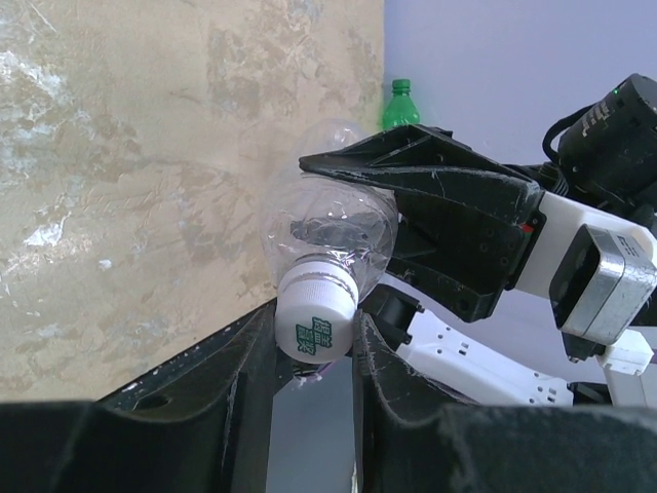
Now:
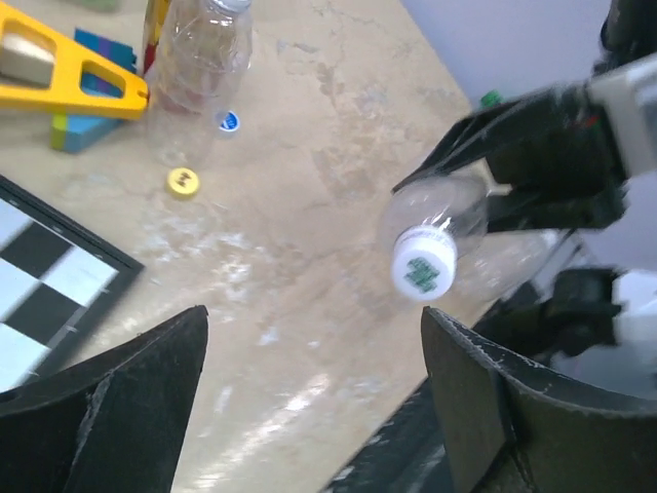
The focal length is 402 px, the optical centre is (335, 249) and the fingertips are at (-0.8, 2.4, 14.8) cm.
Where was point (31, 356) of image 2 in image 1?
out of view
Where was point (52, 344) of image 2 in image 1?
out of view
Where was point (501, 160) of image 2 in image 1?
[415, 195]
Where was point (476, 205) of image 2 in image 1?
[387, 245]
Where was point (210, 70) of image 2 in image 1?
out of view
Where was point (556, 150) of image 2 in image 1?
[481, 228]
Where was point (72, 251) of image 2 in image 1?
out of view
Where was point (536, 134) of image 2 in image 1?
[481, 208]
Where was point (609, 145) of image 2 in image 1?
[522, 255]
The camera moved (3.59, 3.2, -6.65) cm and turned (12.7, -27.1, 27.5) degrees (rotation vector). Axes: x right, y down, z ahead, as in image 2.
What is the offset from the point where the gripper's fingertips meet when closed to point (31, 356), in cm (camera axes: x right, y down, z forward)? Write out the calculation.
In image 1: out of view, so can't triangulate
Depth ≈ 27.3 cm
Right of the camera ≈ -21.0 cm
Down from the camera ≈ 7.4 cm
Offset = (right, down, depth) − fingertips = (-21.0, 7.4, 27.3) − (-0.8, 2.4, 14.8) = (-20.2, 5.0, 12.5) cm
Would closing now pinch that exact spot? no
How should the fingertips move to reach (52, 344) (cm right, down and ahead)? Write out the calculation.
In image 1: out of view, so can't triangulate
Depth ≈ 28.1 cm
Right of the camera ≈ -20.0 cm
Down from the camera ≈ 6.7 cm
Offset = (right, down, depth) − fingertips = (-20.0, 6.7, 28.1) − (-0.8, 2.4, 14.8) = (-19.2, 4.3, 13.3) cm
Would closing now pinch that exact spot? no
